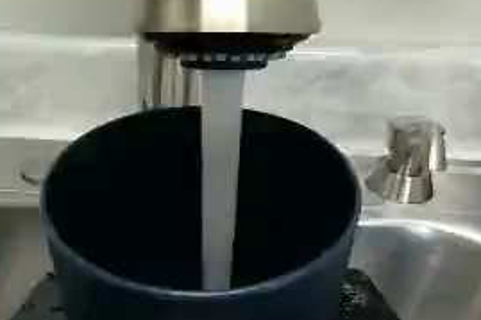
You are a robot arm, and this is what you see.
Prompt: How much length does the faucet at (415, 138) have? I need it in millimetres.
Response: It comes to about 67 mm.

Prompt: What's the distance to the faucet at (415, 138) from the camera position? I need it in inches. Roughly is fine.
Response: Somewhere near 13 in.

